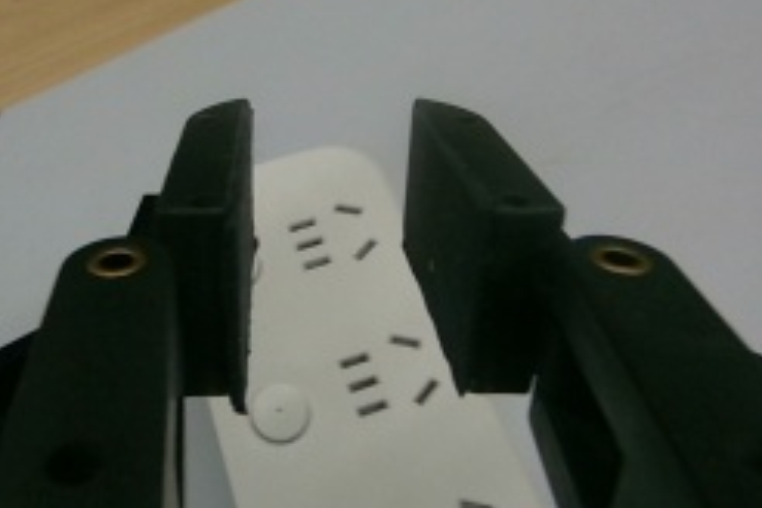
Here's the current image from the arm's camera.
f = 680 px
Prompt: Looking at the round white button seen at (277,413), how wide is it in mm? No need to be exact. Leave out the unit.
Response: 14

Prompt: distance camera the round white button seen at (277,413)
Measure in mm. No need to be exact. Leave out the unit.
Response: 170

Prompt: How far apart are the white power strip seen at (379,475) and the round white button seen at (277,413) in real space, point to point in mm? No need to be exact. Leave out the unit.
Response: 29

